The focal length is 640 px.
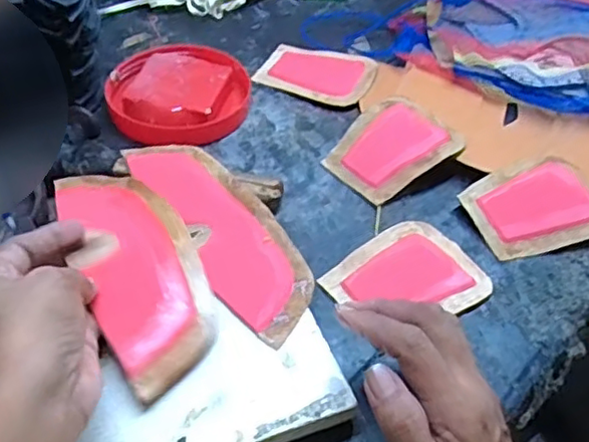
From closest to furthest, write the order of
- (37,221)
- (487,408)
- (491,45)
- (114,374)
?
(487,408), (114,374), (37,221), (491,45)

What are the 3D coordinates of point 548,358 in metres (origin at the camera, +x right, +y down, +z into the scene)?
(0.158, 0.085, 0.403)

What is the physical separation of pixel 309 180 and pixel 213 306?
165 mm

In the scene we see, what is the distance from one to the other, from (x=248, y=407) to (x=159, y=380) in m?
0.050

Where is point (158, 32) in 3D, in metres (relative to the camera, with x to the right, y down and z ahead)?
(-0.137, -0.188, 0.644)

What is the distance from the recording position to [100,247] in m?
0.384

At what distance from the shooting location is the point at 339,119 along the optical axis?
0.560m

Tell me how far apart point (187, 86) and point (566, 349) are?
354 mm

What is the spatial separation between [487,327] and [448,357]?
0.112 meters

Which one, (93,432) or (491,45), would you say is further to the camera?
(491,45)

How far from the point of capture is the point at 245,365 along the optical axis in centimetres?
36.2

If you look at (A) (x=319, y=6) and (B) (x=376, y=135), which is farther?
(A) (x=319, y=6)

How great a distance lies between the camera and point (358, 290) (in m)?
0.428

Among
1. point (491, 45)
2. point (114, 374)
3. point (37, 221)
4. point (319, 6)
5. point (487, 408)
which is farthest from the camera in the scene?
point (319, 6)

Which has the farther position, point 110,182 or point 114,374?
point 110,182

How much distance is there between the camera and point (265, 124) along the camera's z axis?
1.819ft

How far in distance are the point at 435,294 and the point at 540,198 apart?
12.0 cm

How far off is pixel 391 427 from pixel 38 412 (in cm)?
15.5

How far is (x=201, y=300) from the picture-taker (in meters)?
0.375

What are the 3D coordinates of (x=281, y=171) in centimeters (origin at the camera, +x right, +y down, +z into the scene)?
(-1.0, -3.9, 51.2)

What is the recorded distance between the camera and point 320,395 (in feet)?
1.155

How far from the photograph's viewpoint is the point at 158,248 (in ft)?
1.278

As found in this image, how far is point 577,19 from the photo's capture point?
632 millimetres
